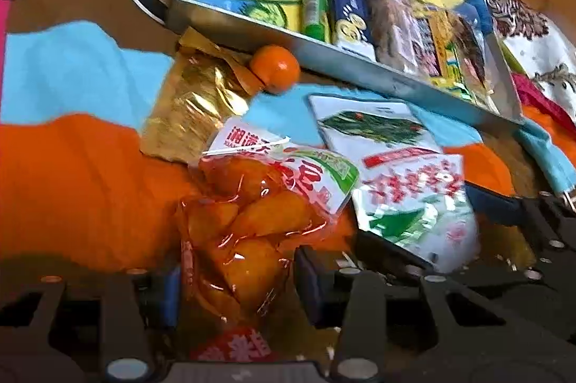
To grasp the small orange fruit at (274, 69), the gripper must open about 3 cm.
The vector from the metal tray at (373, 76) to the crumpled gold packet at (193, 106) has a length of 15 cm.
